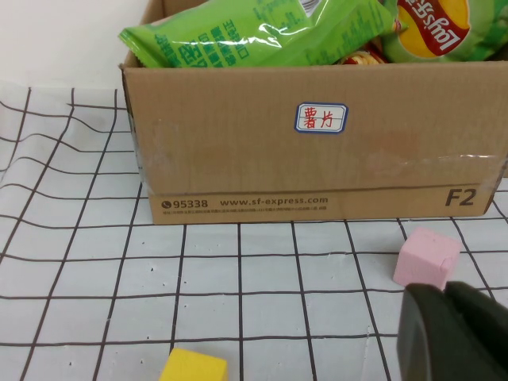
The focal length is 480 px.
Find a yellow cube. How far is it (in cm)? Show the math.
Position in the image: (194, 367)
Endpoints: (165, 364), (227, 364)
Apparent size = 227 - 165 = 62 px
Actual size ≈ 3.7 cm
Depth = focal length · actual size / apparent size = 480 · 3.7 / 62 = 28.6 cm
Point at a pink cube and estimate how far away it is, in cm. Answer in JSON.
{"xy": [427, 258], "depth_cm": 35.5}
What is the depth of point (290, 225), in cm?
43.5
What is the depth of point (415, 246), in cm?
36.4
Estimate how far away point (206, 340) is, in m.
0.343
